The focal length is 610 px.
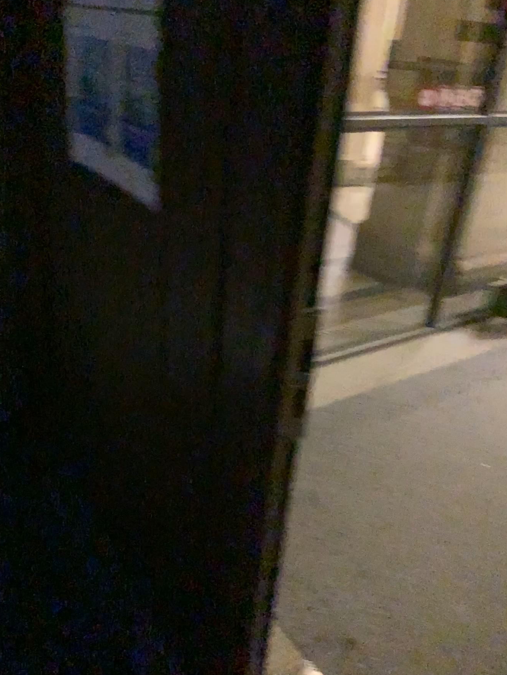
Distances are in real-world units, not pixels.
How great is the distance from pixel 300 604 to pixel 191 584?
1.98 ft

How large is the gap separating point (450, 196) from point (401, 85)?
2.46ft

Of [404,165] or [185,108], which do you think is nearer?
[185,108]

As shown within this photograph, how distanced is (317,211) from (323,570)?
1456 millimetres

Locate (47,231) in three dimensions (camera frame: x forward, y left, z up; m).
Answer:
(1.66, 0.56, 0.29)

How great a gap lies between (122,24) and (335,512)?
163cm

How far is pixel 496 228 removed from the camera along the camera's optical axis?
393 cm

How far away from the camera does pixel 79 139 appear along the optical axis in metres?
1.30

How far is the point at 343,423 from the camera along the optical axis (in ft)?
8.40

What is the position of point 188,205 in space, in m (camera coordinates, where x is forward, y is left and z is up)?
(0.94, 0.10, 0.20)

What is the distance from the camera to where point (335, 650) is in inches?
64.6

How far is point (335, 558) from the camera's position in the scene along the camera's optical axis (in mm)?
1925

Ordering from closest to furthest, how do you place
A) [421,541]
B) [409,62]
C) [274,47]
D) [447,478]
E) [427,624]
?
[274,47], [427,624], [421,541], [447,478], [409,62]

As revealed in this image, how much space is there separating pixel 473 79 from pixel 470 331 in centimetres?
142

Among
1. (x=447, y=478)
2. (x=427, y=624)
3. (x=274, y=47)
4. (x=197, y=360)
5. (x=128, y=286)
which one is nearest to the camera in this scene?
(x=274, y=47)

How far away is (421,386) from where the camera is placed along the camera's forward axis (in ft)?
9.49

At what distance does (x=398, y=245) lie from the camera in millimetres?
4123

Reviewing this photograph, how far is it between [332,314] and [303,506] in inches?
62.4

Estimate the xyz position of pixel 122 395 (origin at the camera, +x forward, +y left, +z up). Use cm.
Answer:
(140, 30, -13)

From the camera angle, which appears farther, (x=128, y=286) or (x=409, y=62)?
(x=409, y=62)

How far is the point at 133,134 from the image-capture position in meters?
1.09

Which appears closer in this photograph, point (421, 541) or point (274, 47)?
point (274, 47)

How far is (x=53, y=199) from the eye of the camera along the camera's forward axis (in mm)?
1563
